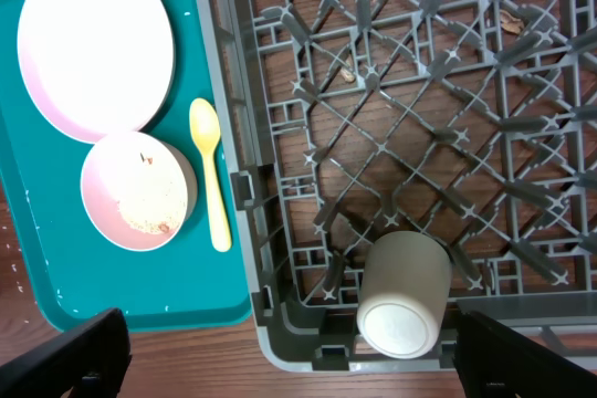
Where would you grab the grey rack at pixel (454, 154), its left or right side, to pull it in toward the middle of the image?
=> left
With col = int(2 * x / width), which index would the white cup get, column 1 or column 0?
=> column 1
For the shortest reach from an image edge to the grey rack at pixel (454, 154), should the arm enter from the right or left edge?
=> right
